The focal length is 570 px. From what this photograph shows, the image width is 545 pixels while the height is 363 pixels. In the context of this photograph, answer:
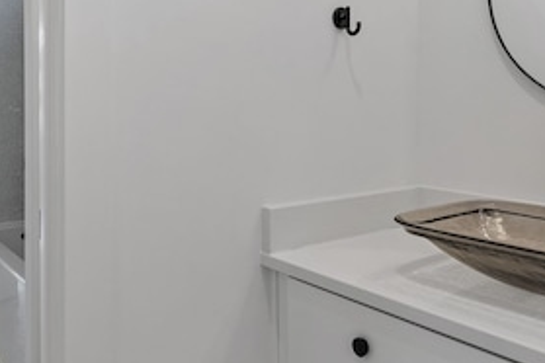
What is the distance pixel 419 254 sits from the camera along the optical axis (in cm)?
145

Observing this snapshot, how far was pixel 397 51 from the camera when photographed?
66.3 inches

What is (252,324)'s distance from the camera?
56.7 inches

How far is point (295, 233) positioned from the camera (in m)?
1.45

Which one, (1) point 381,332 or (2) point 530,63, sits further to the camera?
(2) point 530,63

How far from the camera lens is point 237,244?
138 centimetres

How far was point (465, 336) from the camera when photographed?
103 cm

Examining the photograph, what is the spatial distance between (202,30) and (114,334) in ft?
2.23

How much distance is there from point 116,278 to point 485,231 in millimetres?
859

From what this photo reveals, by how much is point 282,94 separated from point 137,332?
2.11 ft

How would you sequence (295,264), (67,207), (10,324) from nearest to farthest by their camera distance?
1. (67,207)
2. (295,264)
3. (10,324)

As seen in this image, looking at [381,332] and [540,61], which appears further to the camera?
[540,61]

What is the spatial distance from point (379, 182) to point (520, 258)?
0.66 m

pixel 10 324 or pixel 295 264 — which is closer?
pixel 295 264

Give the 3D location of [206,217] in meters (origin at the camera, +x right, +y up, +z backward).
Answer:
(-0.15, -0.08, -1.32)

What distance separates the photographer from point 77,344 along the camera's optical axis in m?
1.16

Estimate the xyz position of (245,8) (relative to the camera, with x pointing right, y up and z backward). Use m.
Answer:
(-0.07, 0.41, -1.33)

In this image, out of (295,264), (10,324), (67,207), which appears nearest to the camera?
(67,207)

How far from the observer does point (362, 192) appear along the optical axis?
1626 millimetres

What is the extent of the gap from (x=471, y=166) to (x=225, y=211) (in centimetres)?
75

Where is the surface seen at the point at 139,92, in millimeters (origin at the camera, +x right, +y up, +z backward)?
(-281, 190, -1194)

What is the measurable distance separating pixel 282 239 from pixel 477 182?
613mm

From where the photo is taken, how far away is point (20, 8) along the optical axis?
3.29 meters
